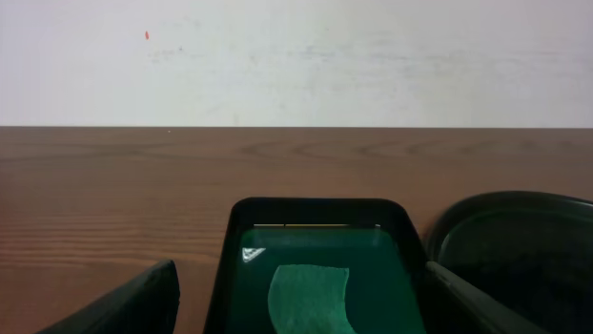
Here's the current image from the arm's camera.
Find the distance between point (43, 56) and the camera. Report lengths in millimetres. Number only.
523
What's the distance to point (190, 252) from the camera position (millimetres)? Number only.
328
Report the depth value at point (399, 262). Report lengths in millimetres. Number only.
320
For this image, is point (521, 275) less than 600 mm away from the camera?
Yes
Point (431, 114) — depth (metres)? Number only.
0.629
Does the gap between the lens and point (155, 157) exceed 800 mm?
No
